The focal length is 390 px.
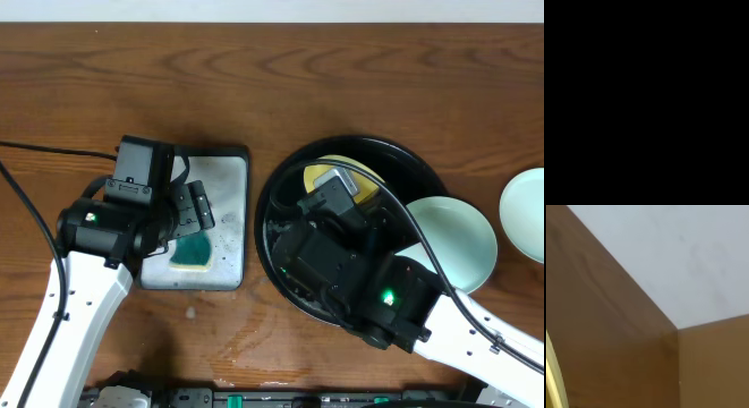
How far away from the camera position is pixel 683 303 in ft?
2.958

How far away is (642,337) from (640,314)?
0.051 m

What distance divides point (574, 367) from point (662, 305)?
1.272ft

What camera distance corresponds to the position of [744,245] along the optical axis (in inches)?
30.03

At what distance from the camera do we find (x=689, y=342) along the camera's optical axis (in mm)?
944

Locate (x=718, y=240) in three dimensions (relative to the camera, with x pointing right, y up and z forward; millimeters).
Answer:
(122, 119, 750)

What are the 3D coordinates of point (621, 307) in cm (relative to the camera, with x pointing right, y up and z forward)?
(-5.1, -0.1, 75.1)

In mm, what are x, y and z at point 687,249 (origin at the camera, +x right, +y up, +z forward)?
(71, 107, 766)

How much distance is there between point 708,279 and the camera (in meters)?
0.837

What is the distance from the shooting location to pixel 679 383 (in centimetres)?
89.5

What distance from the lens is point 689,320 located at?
95.3 cm

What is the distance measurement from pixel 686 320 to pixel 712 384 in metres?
0.163

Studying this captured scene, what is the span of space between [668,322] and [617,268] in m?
0.218

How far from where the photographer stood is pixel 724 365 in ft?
2.889

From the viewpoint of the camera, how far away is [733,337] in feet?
2.984

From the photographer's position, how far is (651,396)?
752 millimetres
